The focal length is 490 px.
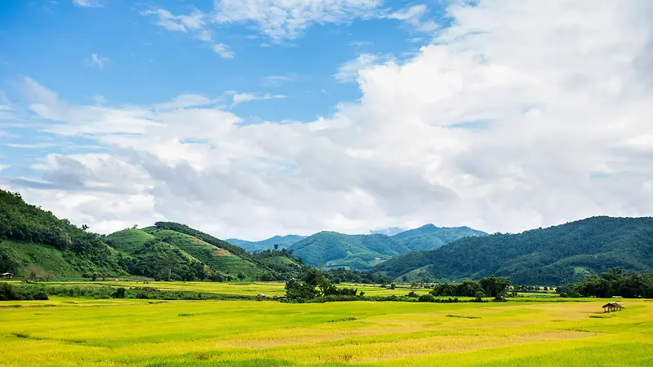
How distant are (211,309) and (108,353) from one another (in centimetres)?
4434

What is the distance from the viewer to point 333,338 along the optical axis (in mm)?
41656

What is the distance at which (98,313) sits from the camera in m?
67.3

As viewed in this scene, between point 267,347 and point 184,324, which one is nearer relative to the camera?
point 267,347

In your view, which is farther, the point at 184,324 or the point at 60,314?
the point at 60,314

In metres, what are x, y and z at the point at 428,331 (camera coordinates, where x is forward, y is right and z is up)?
(46.59, 9.76, -14.22)

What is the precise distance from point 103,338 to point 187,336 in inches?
270

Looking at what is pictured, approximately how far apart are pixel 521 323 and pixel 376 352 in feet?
97.9

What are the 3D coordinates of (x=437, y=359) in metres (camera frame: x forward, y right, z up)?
(29.80, 6.84, -10.80)

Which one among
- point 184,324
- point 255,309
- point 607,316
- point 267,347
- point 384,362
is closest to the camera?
point 384,362

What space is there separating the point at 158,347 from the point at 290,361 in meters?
12.2

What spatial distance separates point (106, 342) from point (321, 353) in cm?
1869

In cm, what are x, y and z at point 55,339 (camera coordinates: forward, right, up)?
(4119, -2297, -1327)

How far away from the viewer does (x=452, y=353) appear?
32219 mm

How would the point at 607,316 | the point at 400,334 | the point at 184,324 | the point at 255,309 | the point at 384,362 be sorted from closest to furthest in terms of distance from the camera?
the point at 384,362
the point at 400,334
the point at 184,324
the point at 607,316
the point at 255,309

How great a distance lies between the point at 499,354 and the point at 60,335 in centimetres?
3658

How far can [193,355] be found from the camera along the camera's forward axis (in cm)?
3147

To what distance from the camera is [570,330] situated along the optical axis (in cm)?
4781

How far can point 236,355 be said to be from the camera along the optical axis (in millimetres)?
32062

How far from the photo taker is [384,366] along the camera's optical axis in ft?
90.1

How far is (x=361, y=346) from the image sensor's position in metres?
35.9

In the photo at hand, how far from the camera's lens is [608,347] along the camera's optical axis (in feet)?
111

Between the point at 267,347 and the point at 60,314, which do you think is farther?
the point at 60,314
